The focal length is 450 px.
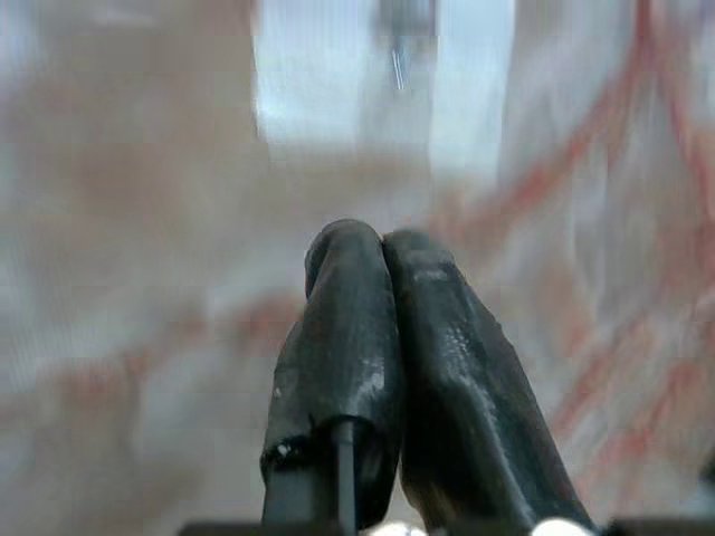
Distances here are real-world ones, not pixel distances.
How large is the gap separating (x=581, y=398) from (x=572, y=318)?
0.049 m

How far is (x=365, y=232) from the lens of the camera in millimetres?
83

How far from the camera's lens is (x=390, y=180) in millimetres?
170

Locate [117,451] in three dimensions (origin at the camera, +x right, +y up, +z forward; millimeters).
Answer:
(-68, -55, 130)

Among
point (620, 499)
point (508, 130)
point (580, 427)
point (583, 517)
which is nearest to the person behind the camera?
point (583, 517)

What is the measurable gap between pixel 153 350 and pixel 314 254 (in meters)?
0.078

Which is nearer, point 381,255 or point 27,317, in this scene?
point 381,255

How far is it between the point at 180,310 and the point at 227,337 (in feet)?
0.057

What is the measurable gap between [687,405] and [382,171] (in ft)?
0.976

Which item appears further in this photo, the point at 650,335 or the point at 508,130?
the point at 650,335

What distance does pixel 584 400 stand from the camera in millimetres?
258

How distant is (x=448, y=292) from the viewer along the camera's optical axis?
66 mm

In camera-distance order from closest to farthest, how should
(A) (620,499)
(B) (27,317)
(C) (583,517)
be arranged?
(C) (583,517) → (B) (27,317) → (A) (620,499)

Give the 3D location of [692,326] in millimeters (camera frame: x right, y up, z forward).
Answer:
(221, -41, 284)

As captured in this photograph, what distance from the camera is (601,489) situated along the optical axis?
0.290m

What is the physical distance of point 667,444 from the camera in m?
0.314

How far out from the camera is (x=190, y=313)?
0.143 metres

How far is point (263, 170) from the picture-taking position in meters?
0.148

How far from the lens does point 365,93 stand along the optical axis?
0.157 meters

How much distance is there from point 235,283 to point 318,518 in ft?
0.322

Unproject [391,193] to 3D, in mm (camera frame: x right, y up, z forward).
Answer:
(15, 27, 171)

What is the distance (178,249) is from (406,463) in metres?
0.105

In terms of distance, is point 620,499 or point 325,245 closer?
point 325,245
